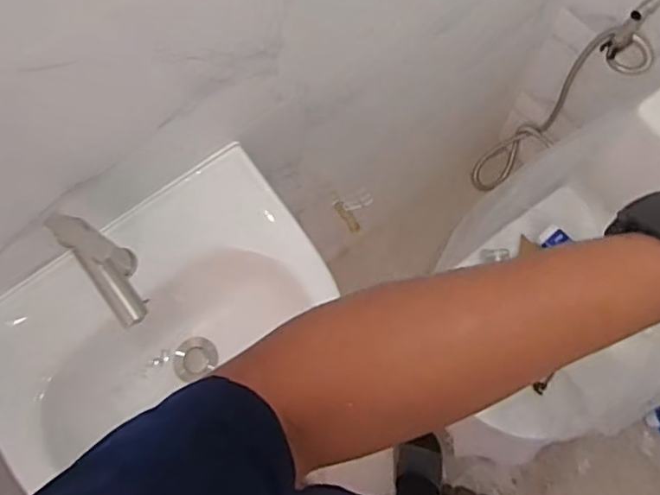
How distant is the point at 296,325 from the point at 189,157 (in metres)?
0.420

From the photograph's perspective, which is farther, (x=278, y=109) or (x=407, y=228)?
(x=407, y=228)

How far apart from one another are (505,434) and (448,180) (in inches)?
24.67

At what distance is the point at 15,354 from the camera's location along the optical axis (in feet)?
2.294

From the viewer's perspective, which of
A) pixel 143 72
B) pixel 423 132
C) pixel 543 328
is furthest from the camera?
pixel 423 132

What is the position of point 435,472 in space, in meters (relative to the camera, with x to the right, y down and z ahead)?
(0.225, 0.478, 1.394)

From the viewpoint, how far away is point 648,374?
1.036 m

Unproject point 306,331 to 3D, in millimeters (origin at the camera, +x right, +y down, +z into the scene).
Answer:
(-13, 45, 348)

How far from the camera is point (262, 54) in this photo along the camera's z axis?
2.100ft

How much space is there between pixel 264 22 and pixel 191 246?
306 millimetres

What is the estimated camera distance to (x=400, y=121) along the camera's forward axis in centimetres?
110.9

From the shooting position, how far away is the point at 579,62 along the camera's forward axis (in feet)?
3.796

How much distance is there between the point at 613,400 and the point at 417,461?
48.8cm

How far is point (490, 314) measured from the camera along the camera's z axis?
315 mm

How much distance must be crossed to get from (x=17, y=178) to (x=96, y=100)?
0.109 metres

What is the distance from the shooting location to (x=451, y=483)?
1.399m

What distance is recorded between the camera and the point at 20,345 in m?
0.701

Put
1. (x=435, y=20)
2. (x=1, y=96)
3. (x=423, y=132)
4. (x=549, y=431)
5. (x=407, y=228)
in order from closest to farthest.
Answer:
(x=1, y=96), (x=435, y=20), (x=549, y=431), (x=423, y=132), (x=407, y=228)

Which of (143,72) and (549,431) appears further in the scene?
(549,431)

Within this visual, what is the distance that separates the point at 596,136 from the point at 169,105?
73.1cm

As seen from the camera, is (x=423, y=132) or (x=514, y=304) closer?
(x=514, y=304)

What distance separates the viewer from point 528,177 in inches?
44.83

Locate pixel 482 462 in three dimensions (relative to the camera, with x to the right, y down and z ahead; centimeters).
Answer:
(32.2, 45.1, 138.2)
